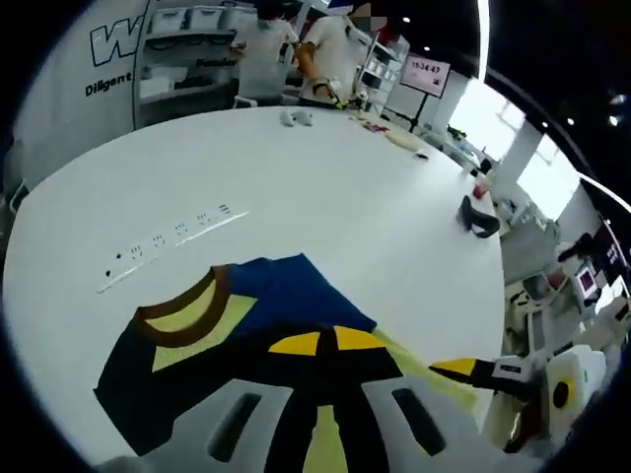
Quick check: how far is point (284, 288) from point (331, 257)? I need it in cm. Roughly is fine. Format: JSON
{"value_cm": 10}
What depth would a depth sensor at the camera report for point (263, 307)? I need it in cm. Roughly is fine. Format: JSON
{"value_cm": 23}
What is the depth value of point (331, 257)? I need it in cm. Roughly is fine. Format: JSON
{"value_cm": 32}
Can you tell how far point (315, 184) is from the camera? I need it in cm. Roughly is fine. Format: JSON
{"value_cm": 45}
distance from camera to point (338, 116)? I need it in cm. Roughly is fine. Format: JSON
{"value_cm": 102}
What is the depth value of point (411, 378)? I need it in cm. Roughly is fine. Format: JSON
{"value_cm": 5}
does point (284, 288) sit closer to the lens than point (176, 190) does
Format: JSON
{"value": true}
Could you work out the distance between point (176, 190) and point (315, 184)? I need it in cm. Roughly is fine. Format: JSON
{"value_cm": 29}
